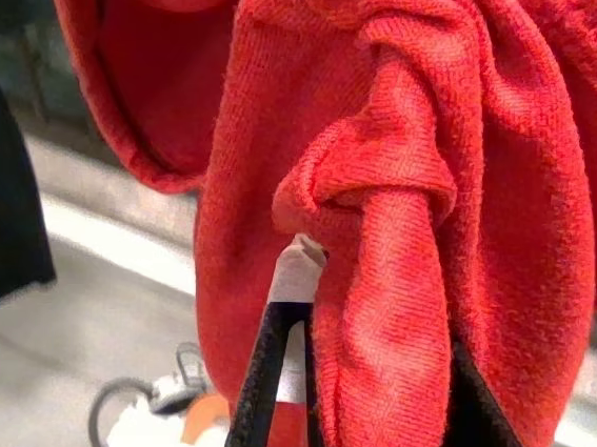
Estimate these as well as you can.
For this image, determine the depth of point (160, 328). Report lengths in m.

1.43 meters

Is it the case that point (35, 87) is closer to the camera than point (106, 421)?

Nope

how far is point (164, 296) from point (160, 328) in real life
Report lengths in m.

0.08 meters

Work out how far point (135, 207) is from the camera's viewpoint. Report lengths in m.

1.31 meters

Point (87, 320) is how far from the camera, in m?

1.44 meters

